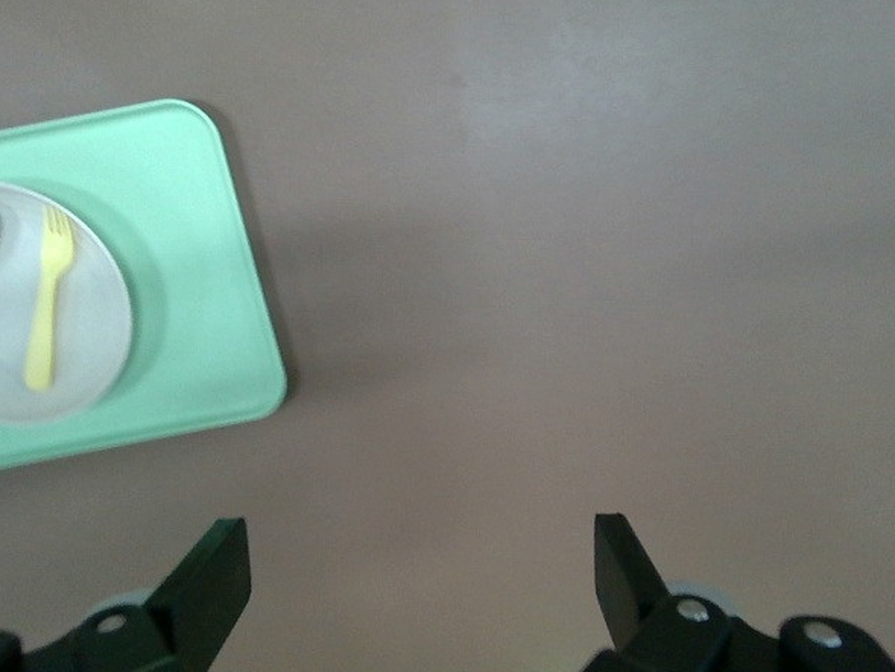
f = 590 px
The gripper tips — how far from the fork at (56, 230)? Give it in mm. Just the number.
447

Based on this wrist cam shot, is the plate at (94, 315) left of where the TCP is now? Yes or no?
Yes.

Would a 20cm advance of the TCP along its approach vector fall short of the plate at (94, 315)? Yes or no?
Yes.

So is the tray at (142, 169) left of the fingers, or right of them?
left

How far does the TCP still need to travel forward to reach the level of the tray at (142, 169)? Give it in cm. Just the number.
31.6

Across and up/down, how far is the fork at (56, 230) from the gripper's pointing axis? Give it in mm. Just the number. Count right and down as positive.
(-307, -87)

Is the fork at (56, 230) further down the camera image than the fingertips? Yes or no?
No.

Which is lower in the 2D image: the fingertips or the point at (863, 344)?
The fingertips.

